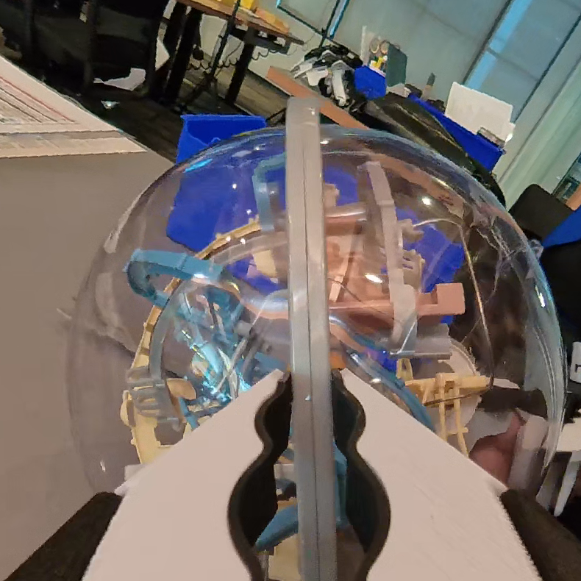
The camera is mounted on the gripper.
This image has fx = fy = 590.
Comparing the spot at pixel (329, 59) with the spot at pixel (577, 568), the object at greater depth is the spot at pixel (329, 59).
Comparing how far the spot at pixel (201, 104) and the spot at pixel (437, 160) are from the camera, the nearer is the spot at pixel (437, 160).
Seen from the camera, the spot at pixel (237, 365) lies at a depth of 0.159 m.
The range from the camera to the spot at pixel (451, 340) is 0.171 m.
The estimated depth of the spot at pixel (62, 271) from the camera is 0.446 m.
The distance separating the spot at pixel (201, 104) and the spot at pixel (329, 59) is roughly 3.142 m.
